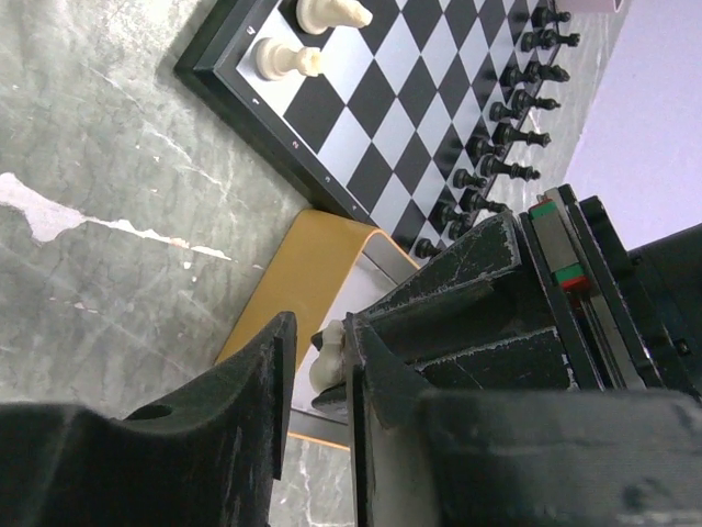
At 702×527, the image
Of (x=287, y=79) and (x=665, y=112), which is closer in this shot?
(x=287, y=79)

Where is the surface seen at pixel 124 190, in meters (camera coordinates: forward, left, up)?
(0.188, 0.091, 0.029)

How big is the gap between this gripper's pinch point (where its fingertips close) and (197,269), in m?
0.10

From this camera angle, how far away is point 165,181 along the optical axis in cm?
20.1

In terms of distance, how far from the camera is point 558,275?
0.13 metres

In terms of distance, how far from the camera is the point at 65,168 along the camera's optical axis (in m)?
0.17

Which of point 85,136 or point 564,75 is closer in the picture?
point 85,136

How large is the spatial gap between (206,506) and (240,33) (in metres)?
0.18

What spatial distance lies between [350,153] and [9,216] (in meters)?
0.16

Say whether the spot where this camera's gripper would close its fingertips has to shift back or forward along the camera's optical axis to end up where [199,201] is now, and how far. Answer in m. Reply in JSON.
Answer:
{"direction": "forward", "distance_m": 0.067}

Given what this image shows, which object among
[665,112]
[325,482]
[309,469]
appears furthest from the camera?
[665,112]

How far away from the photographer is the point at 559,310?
0.400 ft

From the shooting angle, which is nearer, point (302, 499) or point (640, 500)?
point (640, 500)

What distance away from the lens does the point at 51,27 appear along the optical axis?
0.15 m

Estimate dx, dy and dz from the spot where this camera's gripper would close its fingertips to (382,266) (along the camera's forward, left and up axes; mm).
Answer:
(158, -30, 16)

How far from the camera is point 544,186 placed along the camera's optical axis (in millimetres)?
581

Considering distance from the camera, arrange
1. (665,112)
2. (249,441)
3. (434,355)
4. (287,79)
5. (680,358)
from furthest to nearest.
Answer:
(665,112), (287,79), (434,355), (680,358), (249,441)

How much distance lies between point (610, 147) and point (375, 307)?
587mm

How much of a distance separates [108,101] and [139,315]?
91 millimetres

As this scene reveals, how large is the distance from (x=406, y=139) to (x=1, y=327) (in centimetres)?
23.2

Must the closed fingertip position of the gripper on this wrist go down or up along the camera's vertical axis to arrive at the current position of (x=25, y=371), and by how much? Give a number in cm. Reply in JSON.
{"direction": "down", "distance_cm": 2.4}

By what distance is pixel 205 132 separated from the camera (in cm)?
20.8

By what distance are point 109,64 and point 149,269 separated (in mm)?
84

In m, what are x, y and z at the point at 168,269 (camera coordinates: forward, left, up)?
(0.215, 0.083, -0.003)

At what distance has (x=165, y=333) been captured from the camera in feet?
0.73

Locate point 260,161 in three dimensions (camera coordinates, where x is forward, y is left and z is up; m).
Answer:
(0.237, 0.045, 0.051)

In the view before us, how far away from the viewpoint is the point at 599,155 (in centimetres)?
62.2
